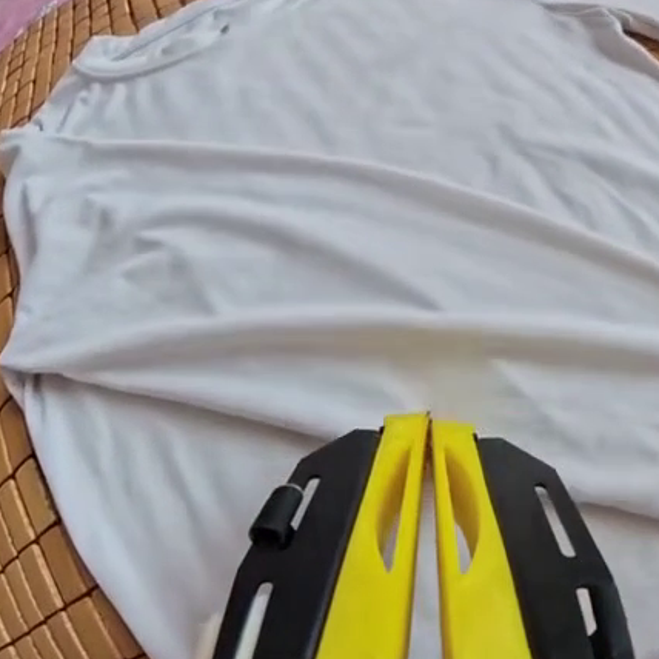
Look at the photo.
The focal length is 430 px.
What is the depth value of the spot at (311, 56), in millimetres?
277 millimetres
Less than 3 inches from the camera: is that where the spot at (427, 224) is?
no
